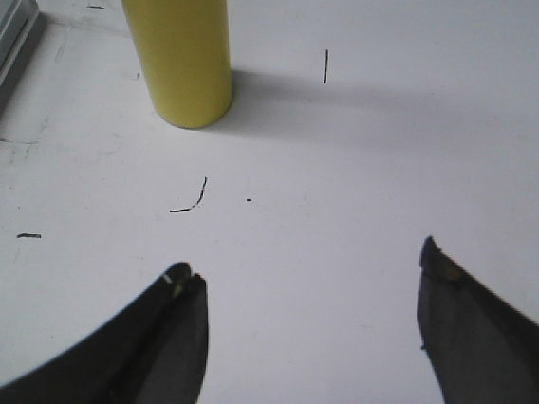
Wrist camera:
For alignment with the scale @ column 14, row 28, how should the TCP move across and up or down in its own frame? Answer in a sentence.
The alignment correction needed for the scale @ column 14, row 28 in the gripper's own frame is 223mm left and 42mm up.
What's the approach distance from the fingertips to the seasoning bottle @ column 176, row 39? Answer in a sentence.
Along the tool axis, the seasoning bottle @ column 176, row 39 sits beyond the tool tip by 191mm.
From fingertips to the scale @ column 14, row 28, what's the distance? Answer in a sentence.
The distance separating the scale @ column 14, row 28 from the fingertips is 356mm.
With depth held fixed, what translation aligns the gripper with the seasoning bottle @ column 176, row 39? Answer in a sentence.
To face the seasoning bottle @ column 176, row 39 head-on, the hand should translate 79mm left and 43mm up.
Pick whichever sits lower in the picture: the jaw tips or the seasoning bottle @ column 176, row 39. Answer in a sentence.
The jaw tips are lower in the picture.
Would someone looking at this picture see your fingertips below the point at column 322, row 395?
No.
